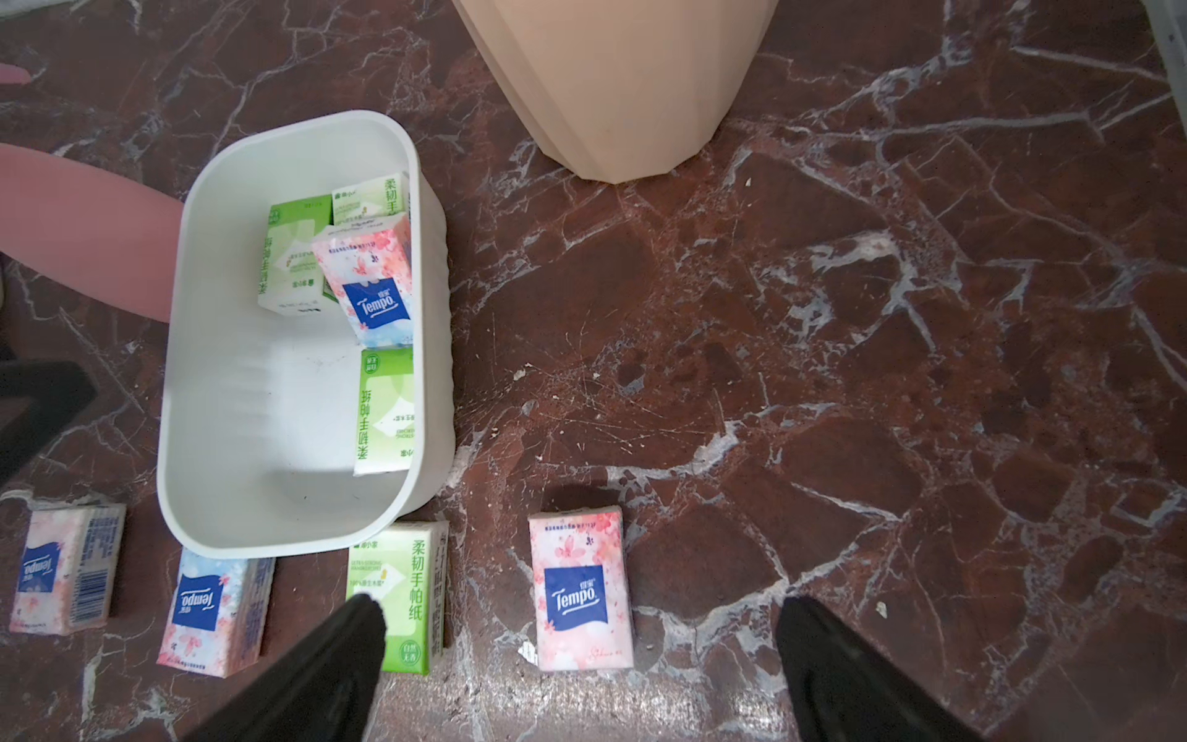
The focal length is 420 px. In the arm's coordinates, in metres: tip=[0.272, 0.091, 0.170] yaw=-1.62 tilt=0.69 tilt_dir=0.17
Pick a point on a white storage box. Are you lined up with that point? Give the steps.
White storage box: at (261, 490)
Where the gripper would land if lowered vertically: (628, 522)
Error right in the picture ≈ -0.247 m
Error up in the picture ≈ 0.013 m
Picture right, in the arm's axes = (cos(yaw), sin(yaw)) = (cos(-1.62), sin(-1.62)) = (-0.049, -0.999)
Picture up, in the arm's axes = (-sin(yaw), cos(yaw)) = (0.999, -0.049)
Move = error right * picture right + error up * picture up = -0.247 * (-0.049, -0.999) + 0.013 * (0.999, -0.049) = (0.025, 0.246) m
Goal = tip + move = (0.272, 0.091) + (0.025, 0.246) = (0.297, 0.337) m
Distance to move = sqrt(0.025^2 + 0.246^2) = 0.247 m
Lined up (within 0.02 m)? 0.247 >= 0.02, so no
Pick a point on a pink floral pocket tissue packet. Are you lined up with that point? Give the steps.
Pink floral pocket tissue packet: at (578, 573)
Where the gripper would land if lowered vertically: (628, 522)
Error right in the picture ≈ -0.026 m
Error up in the picture ≈ -0.023 m
Picture right, in the arm's axes = (cos(yaw), sin(yaw)) = (cos(-1.62), sin(-1.62)) = (-0.049, -0.999)
Picture up, in the arm's axes = (-sin(yaw), cos(yaw)) = (0.999, -0.049)
Move = error right * picture right + error up * picture up = -0.026 * (-0.049, -0.999) + (-0.023) * (0.999, -0.049) = (-0.022, 0.027) m
Goal = tip + move = (0.272, 0.091) + (-0.022, 0.027) = (0.250, 0.118) m
Distance to move = sqrt((-0.022)^2 + 0.027^2) = 0.035 m
Lined up (within 0.02 m)? 0.035 >= 0.02, so no
